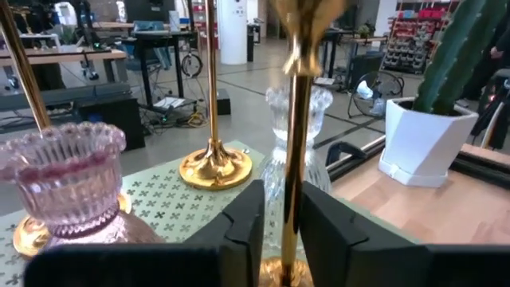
the depth move for the tall brass holder @ 307,16 to reach the gold holder @ 215,168, relative to the camera, is farther
If the gold holder @ 215,168 were picked up and set down at the tall brass holder @ 307,16, it would have traveled across the image to the right.
Sliding the gold holder @ 215,168 over to the tall brass holder @ 307,16 would move it in the image in this vertical direction: up.
